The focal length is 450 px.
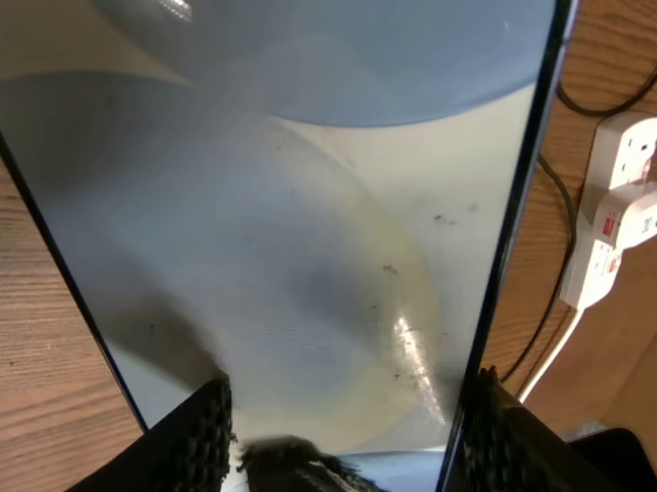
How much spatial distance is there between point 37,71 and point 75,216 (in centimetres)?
2.3

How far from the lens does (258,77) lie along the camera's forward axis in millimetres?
60

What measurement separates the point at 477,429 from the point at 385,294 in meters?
0.041

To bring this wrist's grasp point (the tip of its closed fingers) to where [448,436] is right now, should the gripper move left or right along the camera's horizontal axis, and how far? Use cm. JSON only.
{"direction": "right", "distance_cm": 2.5}

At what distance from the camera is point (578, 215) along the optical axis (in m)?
0.425

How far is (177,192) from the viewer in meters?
0.069

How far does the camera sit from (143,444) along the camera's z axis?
6.6cm

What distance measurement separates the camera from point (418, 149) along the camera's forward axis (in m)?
0.064

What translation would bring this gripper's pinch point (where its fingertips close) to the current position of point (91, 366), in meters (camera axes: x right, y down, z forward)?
(-0.139, 0.037, 0.164)

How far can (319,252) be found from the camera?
0.241 ft

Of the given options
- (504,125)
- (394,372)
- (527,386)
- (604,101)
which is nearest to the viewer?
(504,125)

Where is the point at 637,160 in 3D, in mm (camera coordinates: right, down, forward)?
(273, -76, 385)

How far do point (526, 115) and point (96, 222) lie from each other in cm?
6.9

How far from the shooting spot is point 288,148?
2.56 inches

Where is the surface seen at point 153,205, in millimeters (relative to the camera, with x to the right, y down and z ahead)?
(-28, -6, 71)

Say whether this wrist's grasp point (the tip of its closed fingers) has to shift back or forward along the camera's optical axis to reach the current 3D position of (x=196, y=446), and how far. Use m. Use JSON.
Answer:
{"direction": "back", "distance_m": 0.020}

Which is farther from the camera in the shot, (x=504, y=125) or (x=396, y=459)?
(x=396, y=459)

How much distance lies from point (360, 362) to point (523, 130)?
0.049 metres

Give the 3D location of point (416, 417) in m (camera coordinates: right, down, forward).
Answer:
(0.018, 0.035, 0.091)

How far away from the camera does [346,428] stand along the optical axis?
0.305 ft

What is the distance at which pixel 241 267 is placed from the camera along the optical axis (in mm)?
75

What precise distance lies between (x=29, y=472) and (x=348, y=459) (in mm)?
273

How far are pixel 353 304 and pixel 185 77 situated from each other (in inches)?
1.75

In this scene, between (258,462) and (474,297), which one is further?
(258,462)

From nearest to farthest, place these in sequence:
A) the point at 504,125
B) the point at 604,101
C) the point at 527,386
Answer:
the point at 504,125
the point at 604,101
the point at 527,386

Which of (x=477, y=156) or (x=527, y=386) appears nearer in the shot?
(x=477, y=156)

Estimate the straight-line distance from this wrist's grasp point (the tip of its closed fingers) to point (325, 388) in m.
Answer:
0.009
